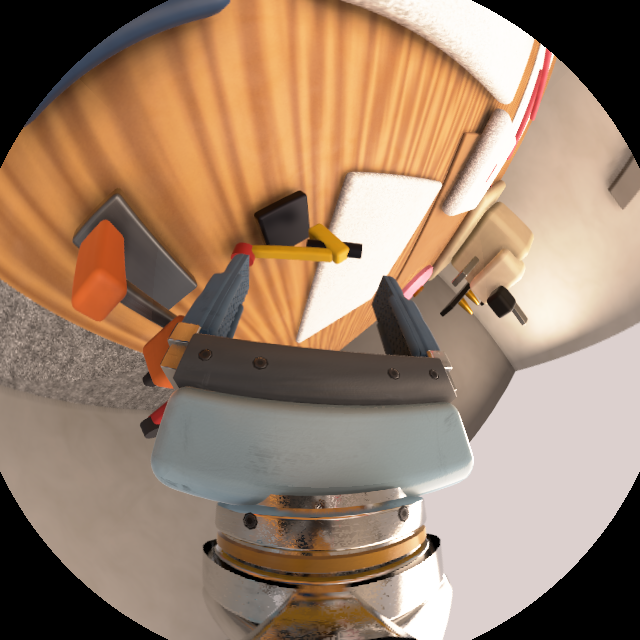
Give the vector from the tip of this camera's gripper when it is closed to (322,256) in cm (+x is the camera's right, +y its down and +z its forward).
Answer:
(0.6, -3.3, 5.1)

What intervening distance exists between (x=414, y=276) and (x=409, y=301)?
1.18m

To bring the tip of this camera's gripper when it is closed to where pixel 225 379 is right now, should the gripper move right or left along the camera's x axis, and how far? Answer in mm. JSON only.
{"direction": "left", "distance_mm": 23}

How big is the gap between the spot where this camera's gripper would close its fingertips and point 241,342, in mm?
95

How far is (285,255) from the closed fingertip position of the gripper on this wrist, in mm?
74

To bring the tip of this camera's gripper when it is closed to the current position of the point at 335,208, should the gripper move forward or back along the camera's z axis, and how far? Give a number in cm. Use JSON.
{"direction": "forward", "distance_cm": 11.8}

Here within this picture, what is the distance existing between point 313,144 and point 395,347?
0.681 ft

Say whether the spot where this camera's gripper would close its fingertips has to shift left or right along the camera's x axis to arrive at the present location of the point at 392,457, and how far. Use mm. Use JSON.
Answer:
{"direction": "right", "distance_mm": 22}

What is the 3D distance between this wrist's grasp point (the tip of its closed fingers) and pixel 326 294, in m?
0.31

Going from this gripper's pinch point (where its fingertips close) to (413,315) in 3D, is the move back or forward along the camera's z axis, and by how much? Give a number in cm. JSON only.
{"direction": "back", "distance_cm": 3.7}

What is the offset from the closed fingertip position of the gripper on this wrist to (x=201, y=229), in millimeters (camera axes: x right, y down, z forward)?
(-111, -59, 20)

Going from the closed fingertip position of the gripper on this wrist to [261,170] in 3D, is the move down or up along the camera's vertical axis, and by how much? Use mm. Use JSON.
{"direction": "up", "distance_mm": 112}

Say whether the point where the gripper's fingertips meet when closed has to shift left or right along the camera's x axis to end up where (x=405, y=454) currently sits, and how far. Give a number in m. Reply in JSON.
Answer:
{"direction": "right", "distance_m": 0.026}

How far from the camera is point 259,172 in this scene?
0.532 feet

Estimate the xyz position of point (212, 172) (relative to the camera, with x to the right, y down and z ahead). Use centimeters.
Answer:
(-9.0, -12.3, 13.2)

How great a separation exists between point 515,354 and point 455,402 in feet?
3.34

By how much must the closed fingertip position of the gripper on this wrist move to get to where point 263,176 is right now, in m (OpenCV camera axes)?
(-0.051, -0.110, 0.018)

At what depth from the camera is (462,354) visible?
6.423 feet

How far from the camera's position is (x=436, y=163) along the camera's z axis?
1.047 feet

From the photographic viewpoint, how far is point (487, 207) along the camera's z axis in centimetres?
82.8
